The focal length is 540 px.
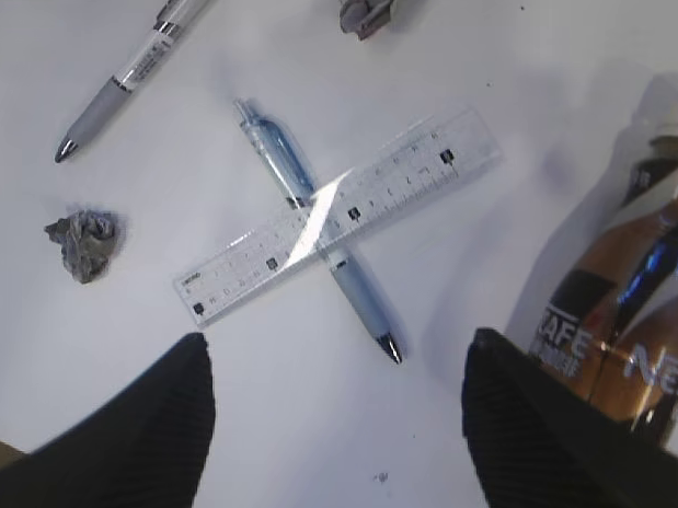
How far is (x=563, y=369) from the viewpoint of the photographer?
0.207 metres

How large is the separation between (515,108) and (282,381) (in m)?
0.177

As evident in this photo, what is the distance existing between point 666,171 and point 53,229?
282mm

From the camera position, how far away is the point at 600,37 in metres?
0.237

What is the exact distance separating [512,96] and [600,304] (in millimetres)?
103

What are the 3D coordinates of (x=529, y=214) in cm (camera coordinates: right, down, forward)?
(8.9, -1.9, 25.1)

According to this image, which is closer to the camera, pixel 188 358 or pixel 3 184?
pixel 188 358

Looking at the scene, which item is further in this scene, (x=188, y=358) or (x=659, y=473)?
(x=188, y=358)

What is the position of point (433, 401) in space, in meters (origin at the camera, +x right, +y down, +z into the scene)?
(0.046, 0.072, 0.268)

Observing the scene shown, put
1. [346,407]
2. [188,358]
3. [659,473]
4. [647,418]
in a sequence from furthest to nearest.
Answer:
[346,407], [647,418], [188,358], [659,473]

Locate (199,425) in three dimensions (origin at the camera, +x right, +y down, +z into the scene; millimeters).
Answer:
(-28, 34, 110)

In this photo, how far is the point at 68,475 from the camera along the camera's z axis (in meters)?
0.069

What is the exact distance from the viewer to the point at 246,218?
27.5 centimetres

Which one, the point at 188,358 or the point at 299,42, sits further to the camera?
the point at 299,42

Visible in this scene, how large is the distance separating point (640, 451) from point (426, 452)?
211 mm

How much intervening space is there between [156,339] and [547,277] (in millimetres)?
202

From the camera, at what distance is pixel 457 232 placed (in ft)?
0.844

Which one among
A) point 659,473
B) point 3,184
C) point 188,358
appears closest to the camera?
point 659,473

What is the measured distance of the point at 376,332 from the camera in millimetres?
261

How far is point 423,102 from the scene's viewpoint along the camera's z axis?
0.254 m

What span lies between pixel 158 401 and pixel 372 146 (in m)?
0.193

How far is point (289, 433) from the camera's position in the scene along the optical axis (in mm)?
284

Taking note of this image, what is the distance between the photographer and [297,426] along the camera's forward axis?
11.12 inches
